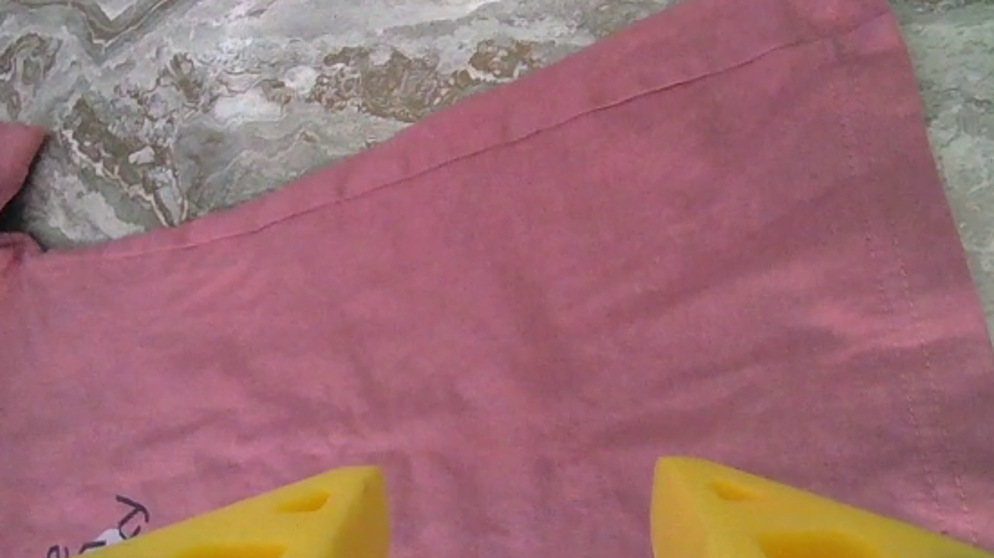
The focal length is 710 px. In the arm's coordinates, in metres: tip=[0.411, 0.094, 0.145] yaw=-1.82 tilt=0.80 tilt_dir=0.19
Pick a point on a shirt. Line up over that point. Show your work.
Shirt: at (618, 318)
Going straight down, the gripper lands at: (695, 450)
Gap right in the image ~ -0.020 m
Gap up in the image ~ 0.039 m
Image right, in the arm's axes = (cos(yaw), sin(yaw)) = (cos(-1.82), sin(-1.82)) = (-0.247, -0.969)
Image up, in the arm's axes = (-sin(yaw), cos(yaw)) = (0.969, -0.247)
Move = gap right * image right + gap up * image up = -0.020 * (-0.247, -0.969) + 0.039 * (0.969, -0.247) = (0.043, 0.010) m
New position = tip + move = (0.411, 0.094) + (0.043, 0.010) = (0.454, 0.104) m
Distance to move = sqrt(0.043**2 + 0.010**2) = 0.044 m
Lined up before moving (within 0.02 m)? 0.044 >= 0.02, so no
